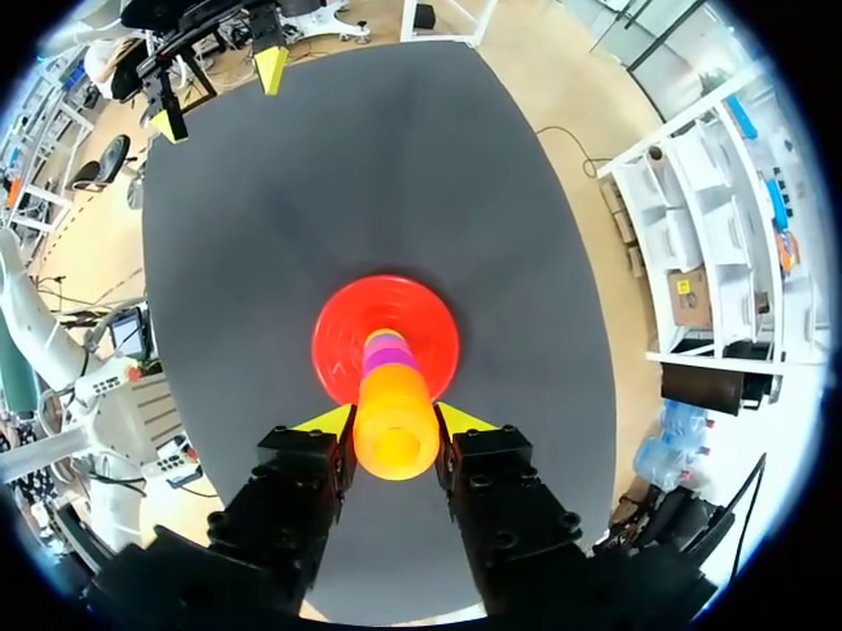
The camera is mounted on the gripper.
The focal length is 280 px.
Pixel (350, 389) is 2.3 cm above the table.
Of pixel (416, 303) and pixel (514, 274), pixel (514, 274) is lower.
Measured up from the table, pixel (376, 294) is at 2.0 cm.
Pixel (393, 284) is 1.9 cm above the table.
